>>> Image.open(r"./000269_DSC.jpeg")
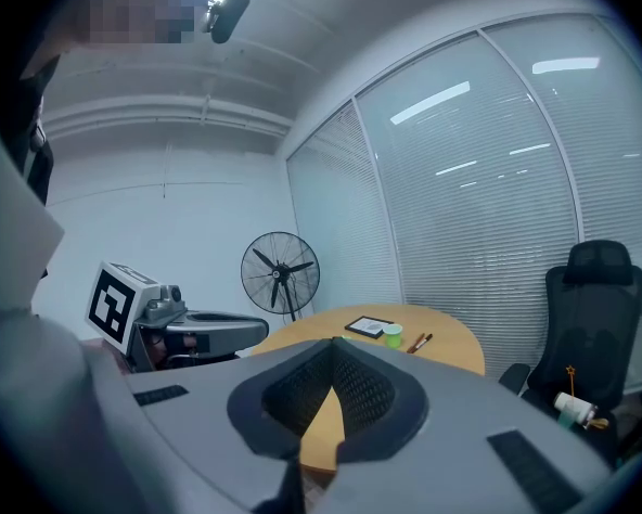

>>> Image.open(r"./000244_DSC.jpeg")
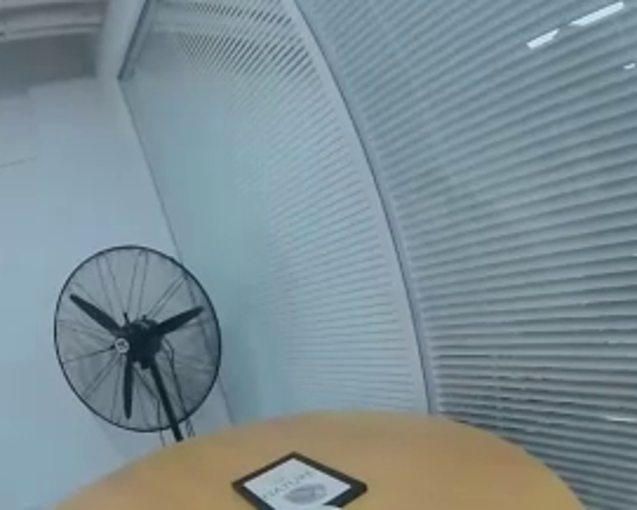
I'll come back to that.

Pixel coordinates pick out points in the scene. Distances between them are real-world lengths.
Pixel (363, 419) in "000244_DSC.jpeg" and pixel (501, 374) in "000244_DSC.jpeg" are 0.3 meters apart.
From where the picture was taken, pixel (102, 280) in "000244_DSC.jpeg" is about 1.2 meters away.
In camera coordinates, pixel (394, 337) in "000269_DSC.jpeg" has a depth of 0.5 meters.
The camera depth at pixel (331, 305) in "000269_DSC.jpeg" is 1.6 meters.
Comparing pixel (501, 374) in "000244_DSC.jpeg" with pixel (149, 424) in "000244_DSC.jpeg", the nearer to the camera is pixel (501, 374) in "000244_DSC.jpeg".
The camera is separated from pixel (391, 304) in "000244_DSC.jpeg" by 0.9 meters.
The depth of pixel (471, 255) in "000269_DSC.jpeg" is 0.7 meters.
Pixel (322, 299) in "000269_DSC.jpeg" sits 1.7 meters from the camera.
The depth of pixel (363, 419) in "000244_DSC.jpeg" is 0.8 meters.
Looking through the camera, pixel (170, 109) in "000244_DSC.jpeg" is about 1.4 meters away.
